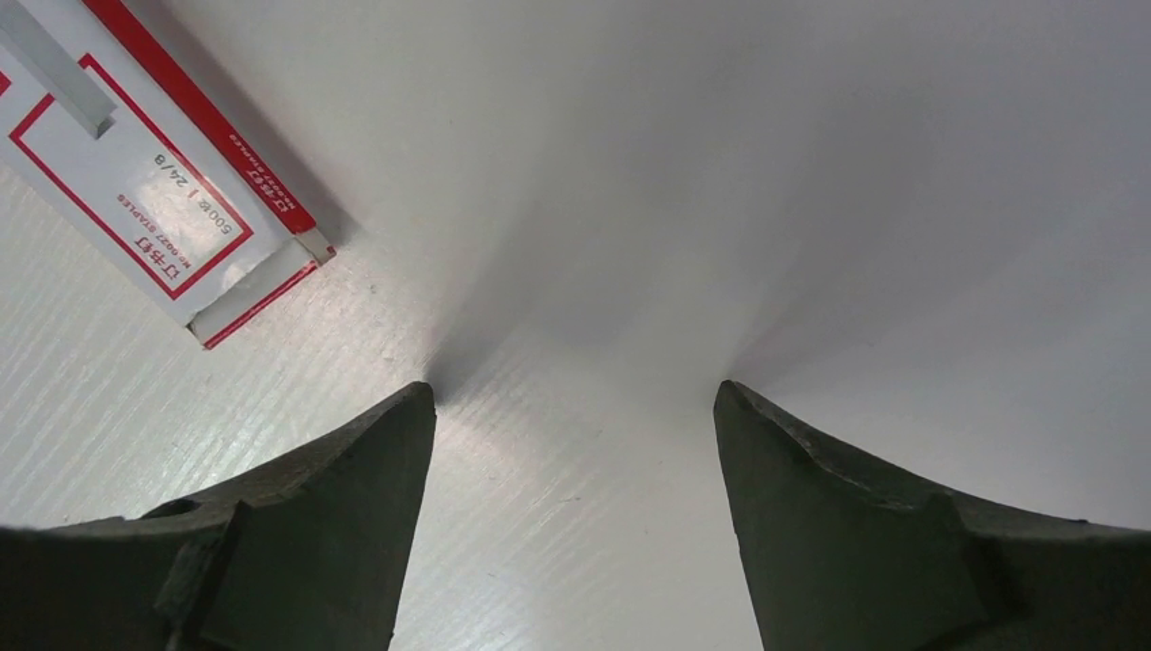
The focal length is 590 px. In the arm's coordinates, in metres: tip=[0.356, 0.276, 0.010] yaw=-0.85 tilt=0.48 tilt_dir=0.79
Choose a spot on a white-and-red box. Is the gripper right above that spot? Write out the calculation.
White-and-red box: at (166, 189)
Going straight down, the gripper lands at: (573, 387)
Gap right in the picture ≈ -0.087 m
Gap up in the picture ≈ 0.052 m
Picture right, in the arm's axes = (cos(yaw), sin(yaw)) = (cos(-0.85), sin(-0.85)) = (0.660, -0.751)
Picture up, in the arm's axes = (-sin(yaw), cos(yaw)) = (0.751, 0.660)
Move = gap right * picture right + gap up * picture up = -0.087 * (0.660, -0.751) + 0.052 * (0.751, 0.660) = (-0.018, 0.100) m
New position = tip + move = (0.356, 0.276) + (-0.018, 0.100) = (0.338, 0.376) m
Distance to move = sqrt((-0.018)^2 + 0.100^2) = 0.102 m
Lined up (within 0.02 m)? 0.102 >= 0.02, so no
